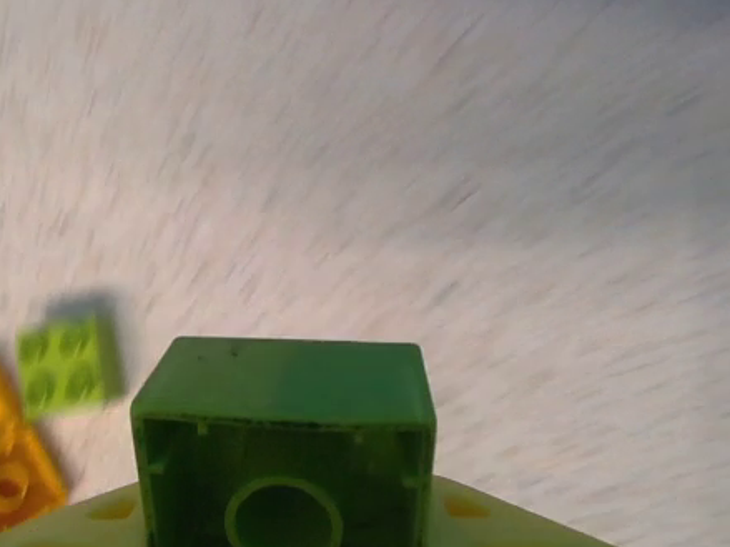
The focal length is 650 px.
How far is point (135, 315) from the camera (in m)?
0.249
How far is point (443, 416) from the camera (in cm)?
22.5
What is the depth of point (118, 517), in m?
0.078
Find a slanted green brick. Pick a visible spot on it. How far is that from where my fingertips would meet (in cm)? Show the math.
Where the fingertips would meet: pixel (289, 514), depth ≈ 9.3 cm
Slanted green brick: pixel (69, 358), depth ≈ 23.3 cm
Forward = object depth - fingertip depth = 23.3 - 9.3 = 14.0 cm
Right of the fingertips ≈ -7.7 cm
Down from the fingertips ≈ -0.4 cm
Total distance = √(forward² + right² + down²) = √(14.0² + (-7.7)² + (-0.4)²) = 16.0 cm
